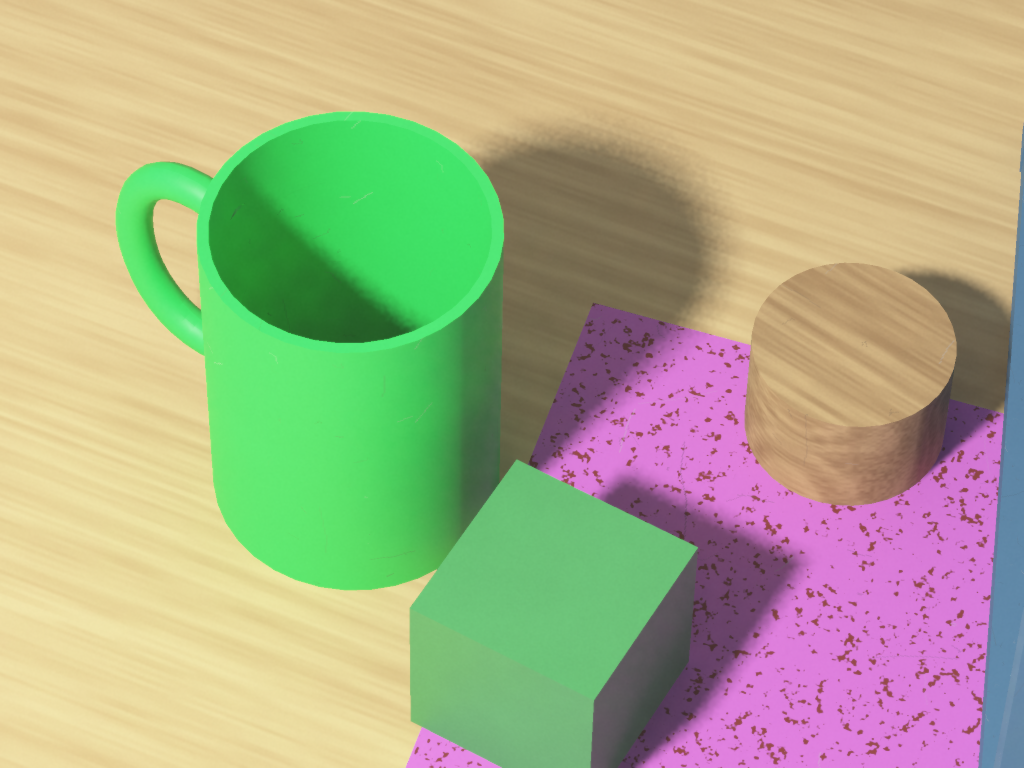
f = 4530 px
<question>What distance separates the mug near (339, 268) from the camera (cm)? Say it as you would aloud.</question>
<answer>one hundred twenty-one centimetres</answer>
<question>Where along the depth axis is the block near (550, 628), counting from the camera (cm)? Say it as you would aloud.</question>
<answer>one hundred fourteen centimetres</answer>
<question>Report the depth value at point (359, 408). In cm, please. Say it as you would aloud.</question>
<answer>one hundred fourteen centimetres</answer>
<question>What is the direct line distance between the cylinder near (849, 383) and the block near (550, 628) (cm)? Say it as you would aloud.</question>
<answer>twelve centimetres</answer>
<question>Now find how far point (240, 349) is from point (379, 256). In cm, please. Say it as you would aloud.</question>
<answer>eight centimetres</answer>
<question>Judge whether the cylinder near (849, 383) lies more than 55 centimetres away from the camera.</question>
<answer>yes</answer>
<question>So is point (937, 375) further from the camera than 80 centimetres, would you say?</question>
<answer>yes</answer>
